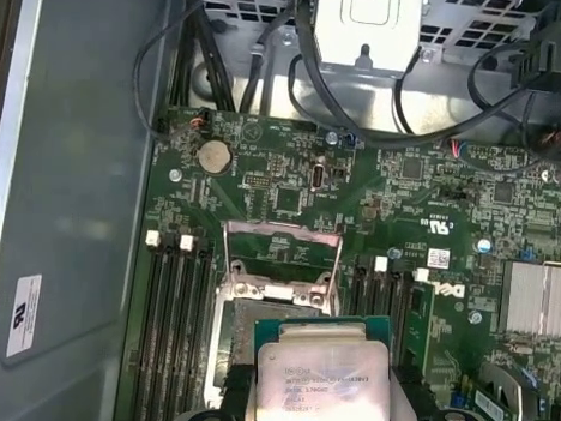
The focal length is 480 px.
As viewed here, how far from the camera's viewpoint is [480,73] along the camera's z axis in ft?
1.008

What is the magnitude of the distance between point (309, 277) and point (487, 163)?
0.430 feet

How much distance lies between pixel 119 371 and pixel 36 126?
17.8 centimetres

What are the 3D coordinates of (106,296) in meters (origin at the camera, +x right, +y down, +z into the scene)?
(-0.096, 0.047, 0.266)

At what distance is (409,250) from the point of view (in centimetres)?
29.0

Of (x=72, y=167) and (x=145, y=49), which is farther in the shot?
(x=145, y=49)

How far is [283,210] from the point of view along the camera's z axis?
29.6 centimetres

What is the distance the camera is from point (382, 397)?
150mm

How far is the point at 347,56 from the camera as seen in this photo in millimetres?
216

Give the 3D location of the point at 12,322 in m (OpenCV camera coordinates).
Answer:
(-0.101, 0.042, 0.183)

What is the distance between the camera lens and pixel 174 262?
29.4 centimetres

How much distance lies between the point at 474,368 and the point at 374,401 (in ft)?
0.539

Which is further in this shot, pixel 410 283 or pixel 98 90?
pixel 410 283

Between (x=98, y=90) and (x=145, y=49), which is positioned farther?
(x=145, y=49)

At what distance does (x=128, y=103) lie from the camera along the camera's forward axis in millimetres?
262

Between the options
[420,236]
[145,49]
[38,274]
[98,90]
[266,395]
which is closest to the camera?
[266,395]

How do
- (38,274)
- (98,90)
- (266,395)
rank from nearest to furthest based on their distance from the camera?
(266,395) < (38,274) < (98,90)

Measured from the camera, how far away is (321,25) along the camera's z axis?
21.7 centimetres

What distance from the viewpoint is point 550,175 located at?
0.944ft

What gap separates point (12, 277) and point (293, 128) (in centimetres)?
17.7

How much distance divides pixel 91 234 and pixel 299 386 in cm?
13.9

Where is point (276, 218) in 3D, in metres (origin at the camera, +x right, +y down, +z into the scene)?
(-0.002, 0.005, 0.296)

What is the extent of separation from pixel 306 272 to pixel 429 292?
0.074 meters
